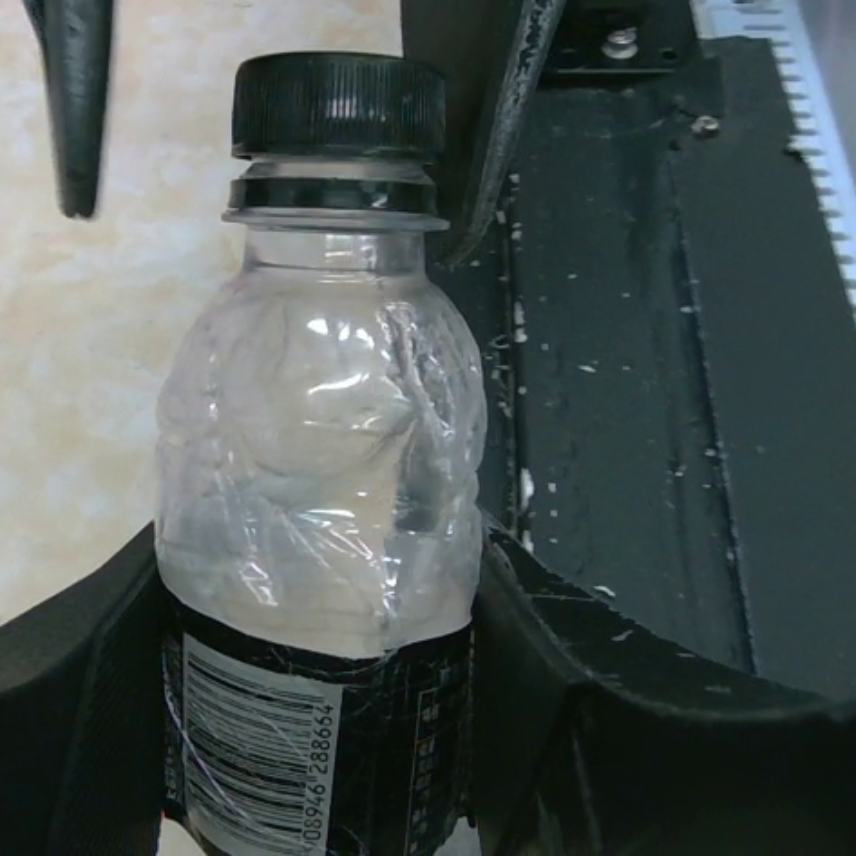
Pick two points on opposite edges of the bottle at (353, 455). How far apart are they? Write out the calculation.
Actual size ≈ 4.5 cm
Edge pixels: (157, 452), (477, 457)
Size in the image = √((477 - 157)² + (457 - 452)²) = 320 px
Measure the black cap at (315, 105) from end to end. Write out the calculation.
Actual size ≈ 2.8 cm
Edge pixels: (234, 103), (442, 109)
Size in the image = √((442 - 234)² + (109 - 103)²) = 208 px
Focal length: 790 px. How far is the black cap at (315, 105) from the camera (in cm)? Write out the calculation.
Distance from the camera = focal length · actual size / size in the image = 790 · 2.8 / 208 = 10.6 cm
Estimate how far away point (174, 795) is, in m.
0.12
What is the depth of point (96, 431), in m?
0.27
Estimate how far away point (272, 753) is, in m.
0.10
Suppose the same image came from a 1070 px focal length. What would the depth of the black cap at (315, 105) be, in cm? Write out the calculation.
Distance from the camera = focal length · actual size / size in the image = 1070 · 2.8 / 208 = 14.4 cm
